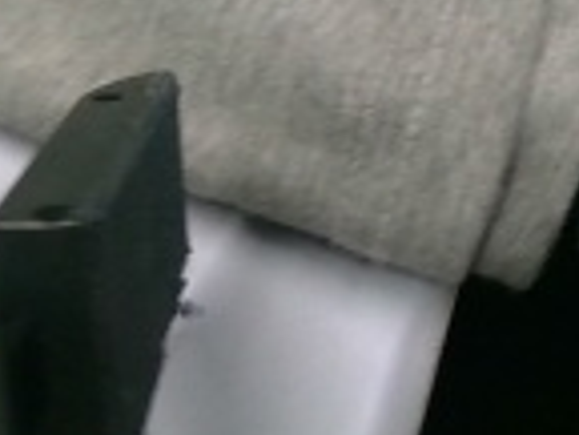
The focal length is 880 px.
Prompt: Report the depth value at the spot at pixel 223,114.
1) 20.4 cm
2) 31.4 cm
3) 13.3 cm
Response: 3)

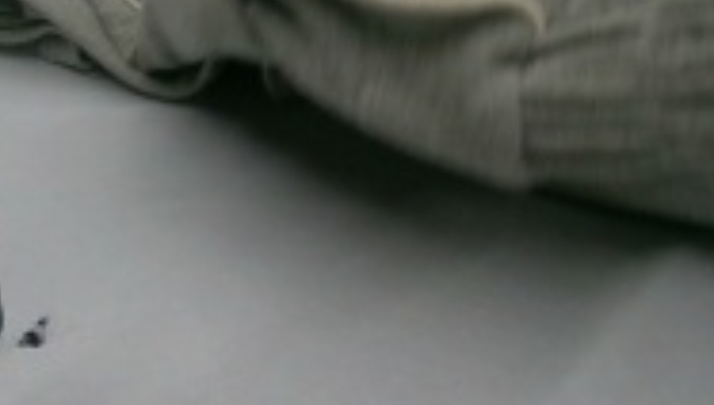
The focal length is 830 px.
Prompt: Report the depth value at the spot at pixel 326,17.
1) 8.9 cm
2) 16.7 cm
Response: 2)

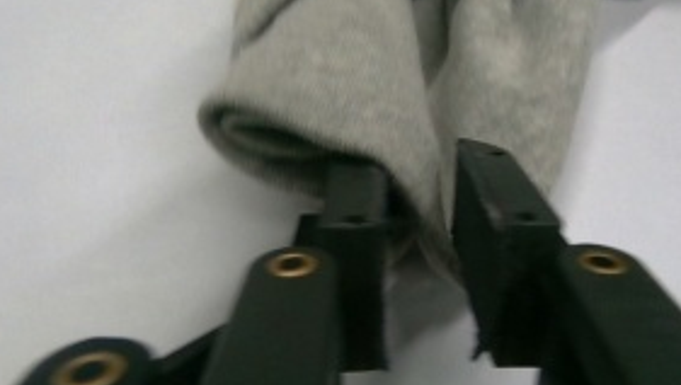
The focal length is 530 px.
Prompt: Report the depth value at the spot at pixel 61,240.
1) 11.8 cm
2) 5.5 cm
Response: 1)

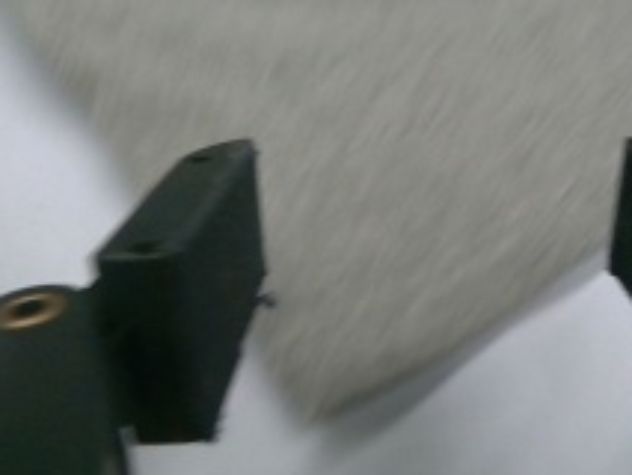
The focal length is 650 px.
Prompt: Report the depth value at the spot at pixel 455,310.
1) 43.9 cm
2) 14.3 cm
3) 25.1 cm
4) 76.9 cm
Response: 2)

